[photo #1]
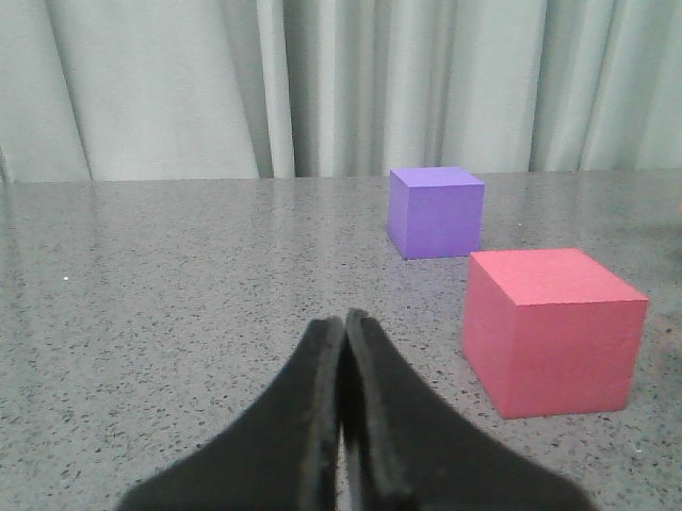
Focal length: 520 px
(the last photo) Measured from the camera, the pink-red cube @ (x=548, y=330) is 23.2 centimeters away.
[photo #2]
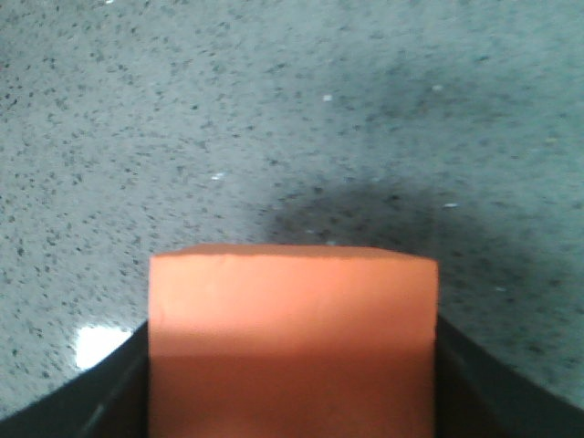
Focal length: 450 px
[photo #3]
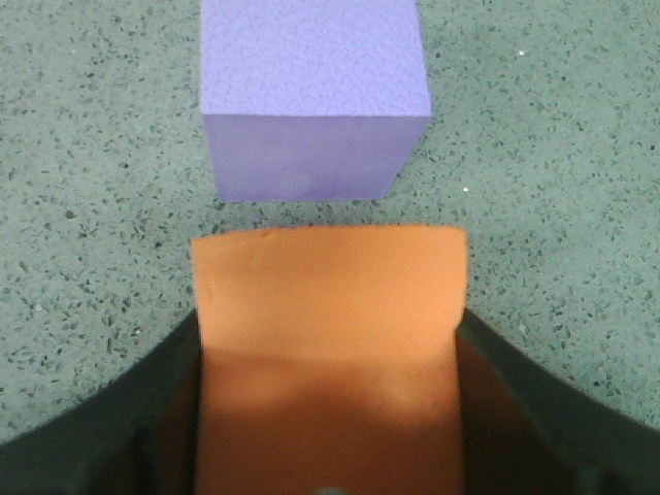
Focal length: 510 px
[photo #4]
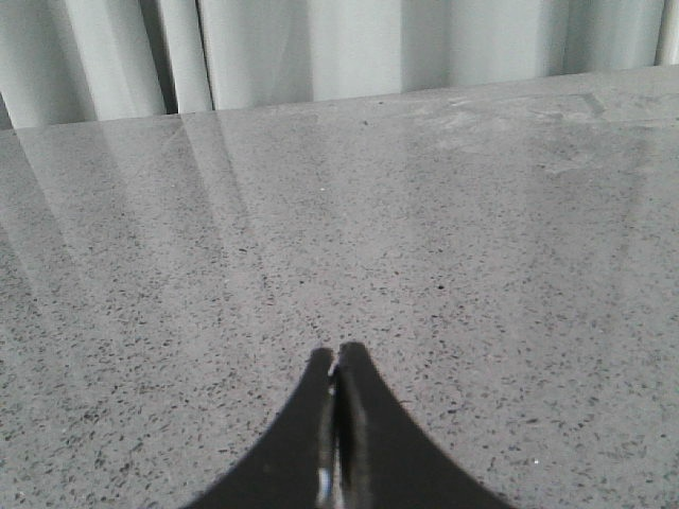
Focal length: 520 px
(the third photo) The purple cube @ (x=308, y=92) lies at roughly 12.6 centimeters from the camera.
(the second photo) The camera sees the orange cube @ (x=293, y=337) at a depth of 8.2 centimeters.
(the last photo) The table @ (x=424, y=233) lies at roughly 33.4 centimeters from the camera.
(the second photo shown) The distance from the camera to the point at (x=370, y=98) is 19.7 centimeters.
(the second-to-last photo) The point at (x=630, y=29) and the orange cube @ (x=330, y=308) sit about 21.4 centimeters from each other.
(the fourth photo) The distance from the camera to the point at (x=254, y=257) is 33.2 centimeters.
